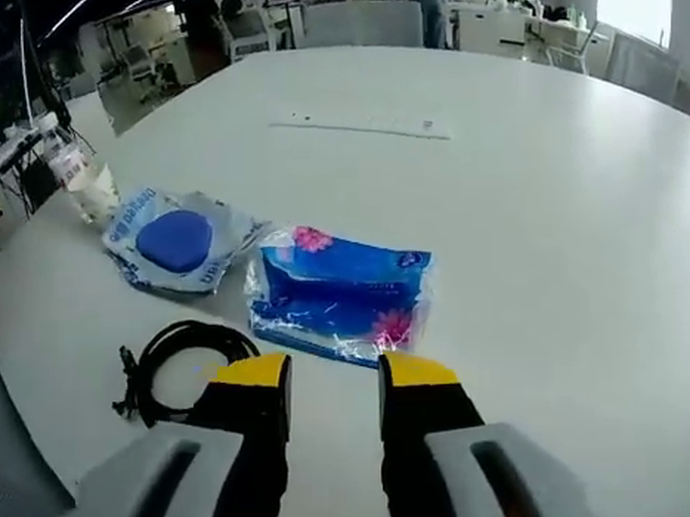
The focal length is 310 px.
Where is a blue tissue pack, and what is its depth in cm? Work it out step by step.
Pixel: (330, 297)
Edges: (247, 277), (424, 314)
Span in the image = sqrt((424 - 247)^2 + (314 - 277)^2) = 181 px
Actual span ≈ 14.0 cm
Distance = focal length * actual span / span in the image = 310 * 14.0 / 181 = 24.0 cm
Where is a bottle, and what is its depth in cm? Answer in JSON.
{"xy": [96, 206], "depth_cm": 31.5}
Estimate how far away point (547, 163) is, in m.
0.341
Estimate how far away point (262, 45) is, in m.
2.589
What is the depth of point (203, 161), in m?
0.452
